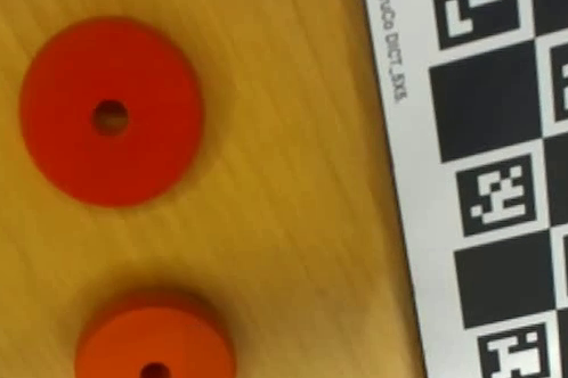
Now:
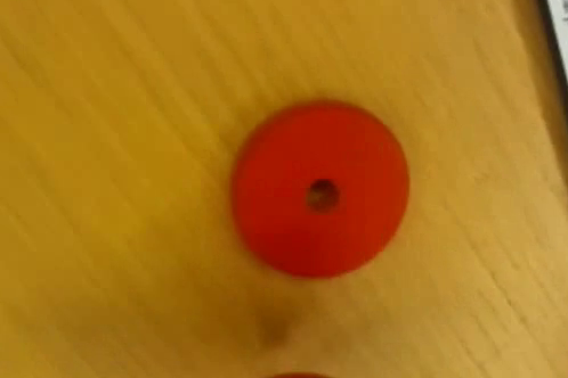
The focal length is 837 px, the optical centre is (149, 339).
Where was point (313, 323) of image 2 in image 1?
[104, 257]
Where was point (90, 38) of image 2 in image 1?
out of view
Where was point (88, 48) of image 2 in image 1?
out of view
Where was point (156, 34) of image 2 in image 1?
out of view
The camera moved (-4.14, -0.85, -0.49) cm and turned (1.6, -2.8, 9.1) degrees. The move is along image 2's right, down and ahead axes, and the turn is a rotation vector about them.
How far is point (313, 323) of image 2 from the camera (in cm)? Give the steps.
Match in image 1: (104, 257)
Lens distortion: small
Corrected for the turn = (104, 257) rotated by (-1.6, 2.8, -9.1) degrees = (134, 285)
Shift in x = 134 - 313 = -179 px
Pixels from centre = 134 - 149 = -15 px
Depth = (focal length · move right - pixels from centre · move ahead) / shift = (837 · (-4.14) - (-15) · (-0.49)) / (-179) = (-3465.18 - 7.35) / (-179) = -3472.53 / (-179) = 19.4 cm
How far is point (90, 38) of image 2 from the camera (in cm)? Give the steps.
Match in image 1: out of view, so can't triangulate
Estimated depth ≈ 16.6 cm
